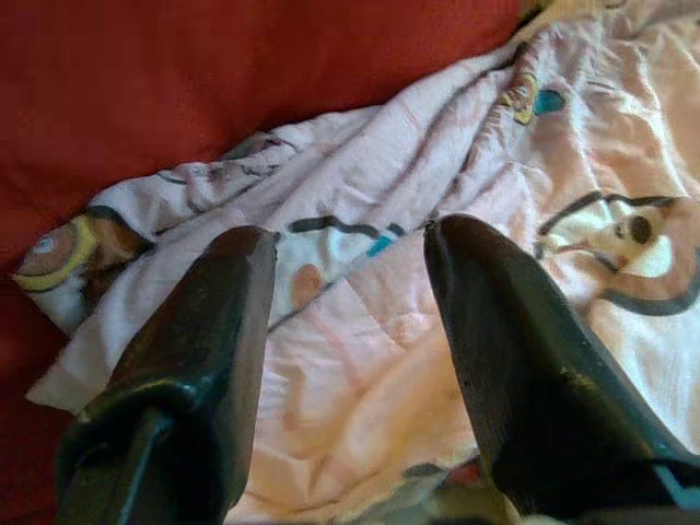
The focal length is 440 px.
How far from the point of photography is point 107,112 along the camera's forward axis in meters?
0.283

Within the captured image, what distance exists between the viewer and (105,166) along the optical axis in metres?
0.321

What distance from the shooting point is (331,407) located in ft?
1.033

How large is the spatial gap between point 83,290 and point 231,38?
0.719 ft

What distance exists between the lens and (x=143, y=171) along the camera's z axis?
0.356m

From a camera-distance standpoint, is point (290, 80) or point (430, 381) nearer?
point (430, 381)

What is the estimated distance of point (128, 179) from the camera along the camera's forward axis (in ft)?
1.151

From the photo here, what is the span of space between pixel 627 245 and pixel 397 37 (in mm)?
274

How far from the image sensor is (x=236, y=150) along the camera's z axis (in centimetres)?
41.9

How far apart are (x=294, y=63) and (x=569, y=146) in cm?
31.0

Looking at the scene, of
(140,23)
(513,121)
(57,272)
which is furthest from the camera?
(513,121)

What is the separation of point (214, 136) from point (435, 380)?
28.1cm

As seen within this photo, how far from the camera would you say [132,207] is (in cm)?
34.3

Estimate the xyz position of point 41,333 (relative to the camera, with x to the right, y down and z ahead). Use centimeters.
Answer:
(-24.8, 6.3, 35.5)

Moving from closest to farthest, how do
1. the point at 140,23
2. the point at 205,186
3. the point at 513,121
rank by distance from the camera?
the point at 140,23, the point at 205,186, the point at 513,121

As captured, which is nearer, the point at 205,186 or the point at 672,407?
the point at 672,407

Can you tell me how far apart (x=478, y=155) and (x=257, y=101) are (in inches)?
8.95

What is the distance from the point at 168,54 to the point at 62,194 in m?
0.127

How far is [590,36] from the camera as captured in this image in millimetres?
589

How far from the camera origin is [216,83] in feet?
1.092

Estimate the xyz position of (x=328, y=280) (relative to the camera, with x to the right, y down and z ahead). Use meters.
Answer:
(-0.014, 0.020, 0.353)

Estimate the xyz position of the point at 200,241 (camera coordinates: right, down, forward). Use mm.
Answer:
(-117, -12, 352)
